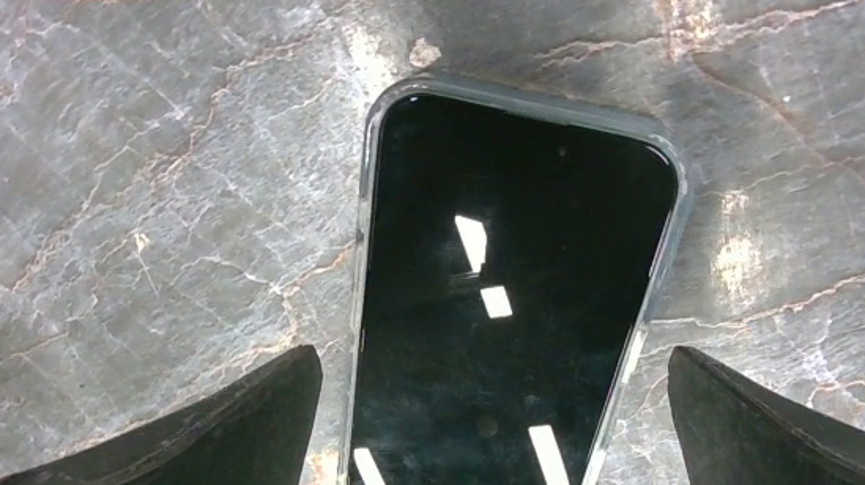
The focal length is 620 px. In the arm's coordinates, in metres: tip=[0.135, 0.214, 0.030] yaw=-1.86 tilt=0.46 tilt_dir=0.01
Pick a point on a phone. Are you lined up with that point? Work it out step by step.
Phone: pixel (523, 216)
Where the gripper would land: (500, 335)
Error right in the image ≈ 0.006 m
Error up in the image ≈ 0.033 m
Image right, in the arm's axes = (cos(yaw), sin(yaw)) = (cos(-1.86), sin(-1.86)) = (-0.285, -0.958)
Image up, in the arm's axes = (-sin(yaw), cos(yaw)) = (0.958, -0.285)
Move = error right * image right + error up * image up = 0.006 * (-0.285, -0.958) + 0.033 * (0.958, -0.285) = (0.030, -0.015) m
Goal = tip + move = (0.135, 0.214) + (0.030, -0.015) = (0.165, 0.199) m
Distance to move = sqrt(0.030^2 + (-0.015)^2) = 0.034 m
Lined up (within 0.02 m)? 0.034 >= 0.02, so no
